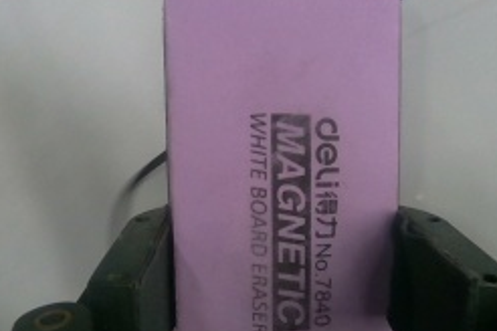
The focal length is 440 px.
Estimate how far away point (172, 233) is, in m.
0.090
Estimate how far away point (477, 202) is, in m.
0.259
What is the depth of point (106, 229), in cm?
19.0
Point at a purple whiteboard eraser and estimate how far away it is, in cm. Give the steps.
Location: (281, 45)
Endpoints: (172, 215), (392, 215)
Size in pixels = 392 - 172 = 220 px
Real size: about 4.6 cm
Distance from the camera = focal length * real size / size in pixels = 440 * 4.6 / 220 = 9.2 cm
